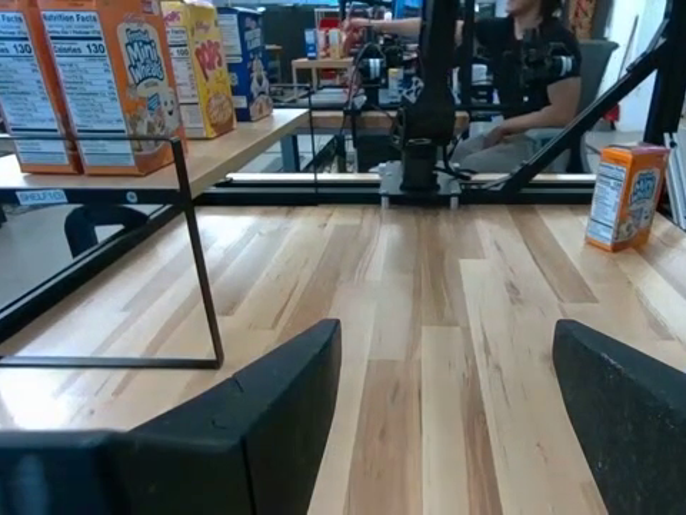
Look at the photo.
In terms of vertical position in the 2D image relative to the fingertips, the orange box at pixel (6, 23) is further up.
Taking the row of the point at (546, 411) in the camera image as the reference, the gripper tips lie above it.
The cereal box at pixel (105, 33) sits 31.7 cm from the gripper's fingertips.
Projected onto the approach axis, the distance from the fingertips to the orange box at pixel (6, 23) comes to 22.7 cm.
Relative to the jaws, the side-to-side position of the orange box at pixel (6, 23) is 26.8 cm to the left.
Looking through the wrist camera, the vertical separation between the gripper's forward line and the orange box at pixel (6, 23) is 9.8 cm up.
